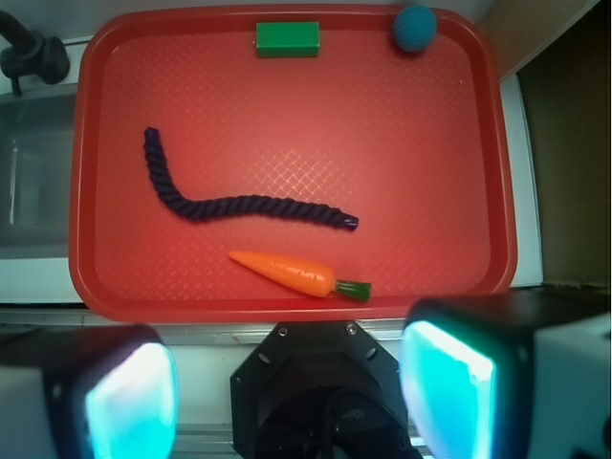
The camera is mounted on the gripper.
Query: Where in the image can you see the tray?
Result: (287, 298)
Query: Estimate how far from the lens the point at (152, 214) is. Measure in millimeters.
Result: The distance from the camera to the point at (152, 214) comes out to 291 mm.
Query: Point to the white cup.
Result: I can't tell, because I don't see any white cup.
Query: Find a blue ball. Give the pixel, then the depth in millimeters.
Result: (414, 26), 285 mm
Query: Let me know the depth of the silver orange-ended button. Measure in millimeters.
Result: The camera can't see the silver orange-ended button from here.
